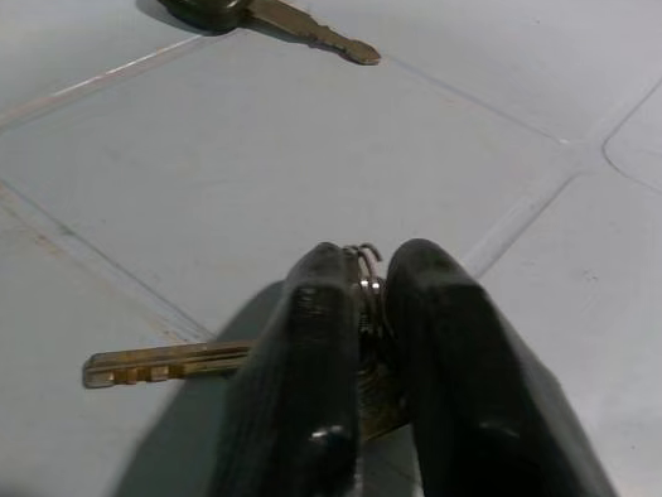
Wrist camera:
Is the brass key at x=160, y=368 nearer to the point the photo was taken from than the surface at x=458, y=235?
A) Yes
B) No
A) Yes
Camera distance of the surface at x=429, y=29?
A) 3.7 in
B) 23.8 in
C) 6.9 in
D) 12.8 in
C) 6.9 in
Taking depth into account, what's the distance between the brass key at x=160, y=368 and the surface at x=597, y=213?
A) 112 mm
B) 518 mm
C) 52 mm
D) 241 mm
A) 112 mm
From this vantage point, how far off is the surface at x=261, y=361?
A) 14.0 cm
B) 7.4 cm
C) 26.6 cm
B) 7.4 cm
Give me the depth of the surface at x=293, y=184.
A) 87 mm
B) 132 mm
B) 132 mm
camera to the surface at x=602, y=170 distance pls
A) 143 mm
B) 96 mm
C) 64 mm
A) 143 mm
